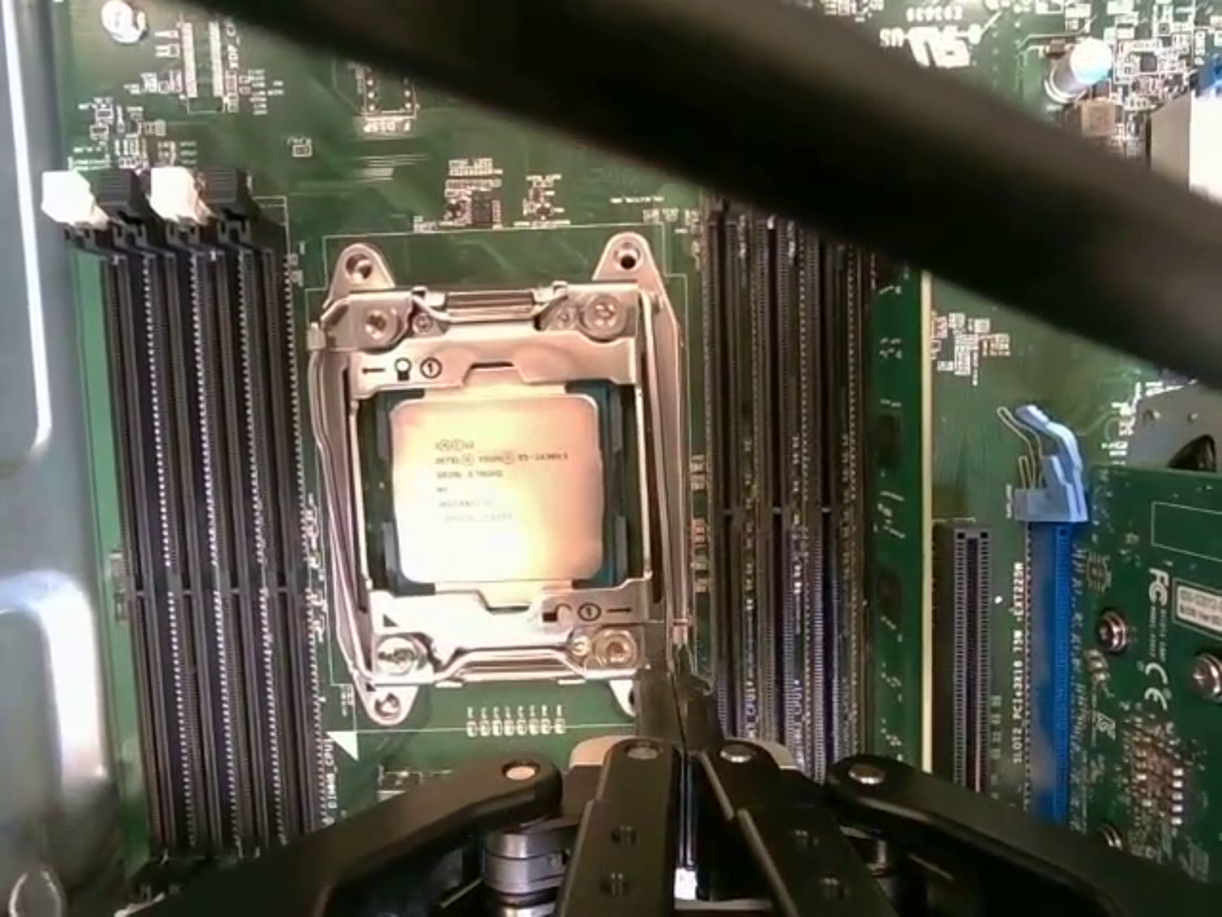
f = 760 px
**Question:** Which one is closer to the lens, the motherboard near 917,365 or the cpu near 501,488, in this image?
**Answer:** The motherboard.

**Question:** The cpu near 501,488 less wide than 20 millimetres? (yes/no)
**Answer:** No.

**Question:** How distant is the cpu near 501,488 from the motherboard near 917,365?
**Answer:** 81 millimetres.

